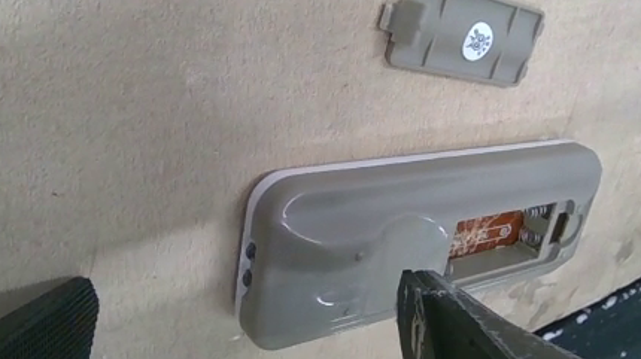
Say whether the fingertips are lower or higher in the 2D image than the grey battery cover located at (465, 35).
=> The fingertips are lower in the 2D image.
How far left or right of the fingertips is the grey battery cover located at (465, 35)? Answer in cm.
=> Roughly 5.7 centimetres to the right for the grey battery cover located at (465, 35).
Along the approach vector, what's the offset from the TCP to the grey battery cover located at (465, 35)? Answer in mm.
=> Roughly 67 millimetres ahead of the tips.
